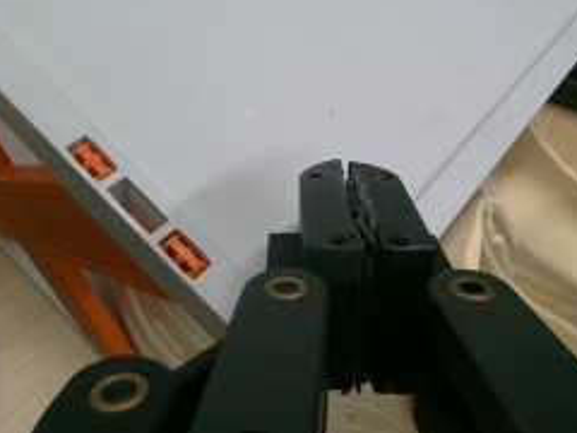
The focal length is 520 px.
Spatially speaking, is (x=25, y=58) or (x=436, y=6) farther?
(x=436, y=6)

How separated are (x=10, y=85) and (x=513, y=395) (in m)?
0.10

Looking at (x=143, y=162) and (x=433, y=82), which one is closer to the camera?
(x=143, y=162)

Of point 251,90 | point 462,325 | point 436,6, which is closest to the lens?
point 462,325

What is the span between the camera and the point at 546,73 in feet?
0.52

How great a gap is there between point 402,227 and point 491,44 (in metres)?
0.10

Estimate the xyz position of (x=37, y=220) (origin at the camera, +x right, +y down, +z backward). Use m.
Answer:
(-0.076, 0.001, -0.158)

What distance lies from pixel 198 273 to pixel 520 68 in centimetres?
11.8

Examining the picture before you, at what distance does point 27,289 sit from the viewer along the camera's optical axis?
0.25m

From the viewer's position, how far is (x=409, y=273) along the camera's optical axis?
79 mm

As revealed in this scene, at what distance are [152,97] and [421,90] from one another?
7.1cm

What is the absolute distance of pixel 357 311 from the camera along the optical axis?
0.08 metres

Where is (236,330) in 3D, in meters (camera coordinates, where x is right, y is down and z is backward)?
(-0.006, 0.014, -0.065)

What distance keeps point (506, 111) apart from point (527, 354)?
102 mm

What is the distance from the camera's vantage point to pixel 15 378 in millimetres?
234

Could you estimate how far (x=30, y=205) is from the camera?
0.501 ft

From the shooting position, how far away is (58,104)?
0.347 ft

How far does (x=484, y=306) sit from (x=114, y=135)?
0.08 meters

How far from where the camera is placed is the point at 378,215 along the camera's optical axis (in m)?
0.09

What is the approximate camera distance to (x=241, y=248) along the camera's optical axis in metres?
0.11

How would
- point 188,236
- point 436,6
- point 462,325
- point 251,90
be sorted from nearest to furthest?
point 462,325 < point 188,236 < point 251,90 < point 436,6

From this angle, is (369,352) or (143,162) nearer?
(369,352)

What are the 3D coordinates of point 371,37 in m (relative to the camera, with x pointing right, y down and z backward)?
(0.023, -0.050, -0.143)
